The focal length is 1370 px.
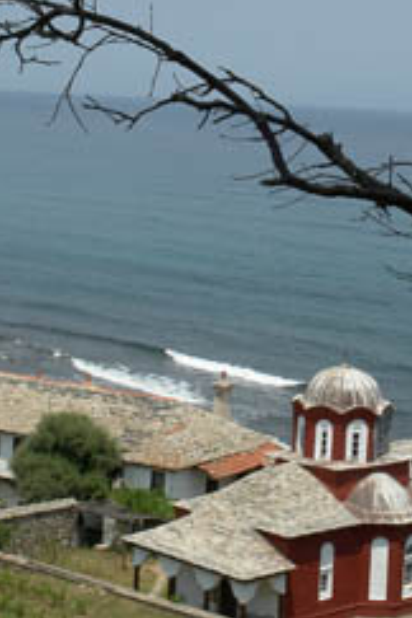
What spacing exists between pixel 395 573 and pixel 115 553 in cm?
788

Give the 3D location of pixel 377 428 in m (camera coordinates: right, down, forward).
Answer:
(4.27, 2.95, 34.27)

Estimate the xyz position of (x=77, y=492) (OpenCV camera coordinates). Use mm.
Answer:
(-3702, 5271, 40993)

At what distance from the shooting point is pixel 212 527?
3326 cm

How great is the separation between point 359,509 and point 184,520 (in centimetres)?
422

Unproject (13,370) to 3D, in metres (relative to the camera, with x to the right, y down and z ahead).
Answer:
(-9.14, 2.85, 66.98)

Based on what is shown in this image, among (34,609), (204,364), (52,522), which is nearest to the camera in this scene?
(34,609)

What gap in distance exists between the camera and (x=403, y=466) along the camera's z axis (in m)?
35.1

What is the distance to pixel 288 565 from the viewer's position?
3191 centimetres

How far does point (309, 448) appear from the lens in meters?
34.8

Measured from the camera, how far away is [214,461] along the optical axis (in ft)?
137

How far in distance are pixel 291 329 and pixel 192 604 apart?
43412 millimetres

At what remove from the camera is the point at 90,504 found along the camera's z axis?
38.9 m

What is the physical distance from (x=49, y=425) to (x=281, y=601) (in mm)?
12732

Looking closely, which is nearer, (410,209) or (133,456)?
(410,209)

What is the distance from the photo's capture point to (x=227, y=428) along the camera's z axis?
145ft

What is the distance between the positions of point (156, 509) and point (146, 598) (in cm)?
830

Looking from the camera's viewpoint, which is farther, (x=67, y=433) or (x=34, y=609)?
(x=67, y=433)

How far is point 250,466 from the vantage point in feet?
137

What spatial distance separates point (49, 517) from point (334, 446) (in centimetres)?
835

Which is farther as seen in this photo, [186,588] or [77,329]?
[77,329]

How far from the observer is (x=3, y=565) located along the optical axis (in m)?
33.8

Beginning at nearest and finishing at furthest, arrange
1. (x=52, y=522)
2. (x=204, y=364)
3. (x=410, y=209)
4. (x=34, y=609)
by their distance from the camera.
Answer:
(x=410, y=209) → (x=34, y=609) → (x=52, y=522) → (x=204, y=364)
